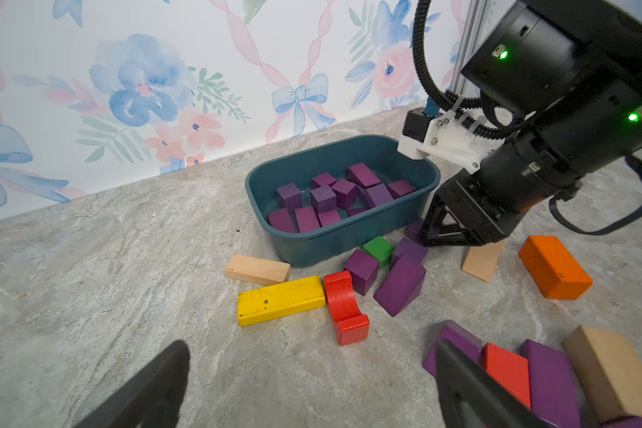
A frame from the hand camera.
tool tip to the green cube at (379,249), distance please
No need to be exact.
About 23 cm
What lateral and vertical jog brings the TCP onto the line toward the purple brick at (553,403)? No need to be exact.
Right by 18 cm, down by 12 cm
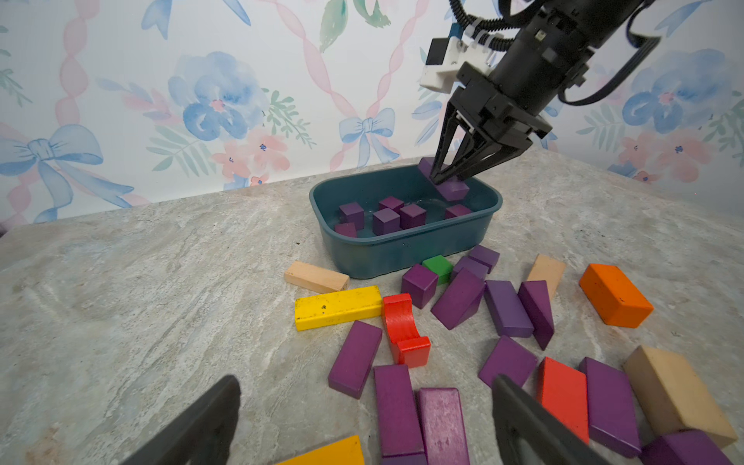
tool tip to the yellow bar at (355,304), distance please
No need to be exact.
About 17 cm
